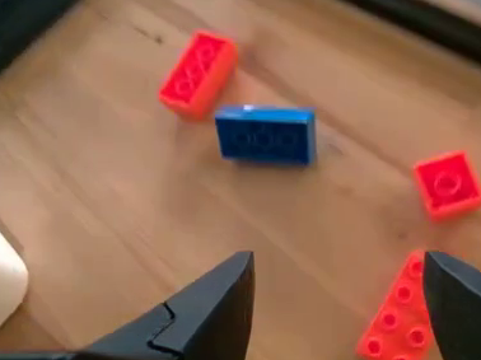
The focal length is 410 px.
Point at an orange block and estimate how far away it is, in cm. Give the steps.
Position in the image: (201, 73)
Edge pixels: (177, 112), (224, 37)
Apparent size = sqrt((224 - 177)**2 + (112 - 37)**2) = 89 px
Actual size ~ 6.8 cm
Depth = focal length * actual size / apparent size = 410 * 6.8 / 89 = 31.3 cm
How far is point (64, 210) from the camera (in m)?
0.314
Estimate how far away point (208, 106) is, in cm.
31.7
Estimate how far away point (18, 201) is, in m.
0.327
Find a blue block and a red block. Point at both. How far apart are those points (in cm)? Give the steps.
Blue block: pixel (266, 134), depth ~ 27.2 cm
Red block: pixel (451, 188), depth ~ 23.8 cm
Difference across the image ~ 11.5 cm
Depth difference = 27.2 - 23.8 = 3.4 cm
Straight-line distance = sqrt(difference across the image**2 + depth difference**2) = sqrt(11.5**2 + 3.4**2) = 12.0 cm
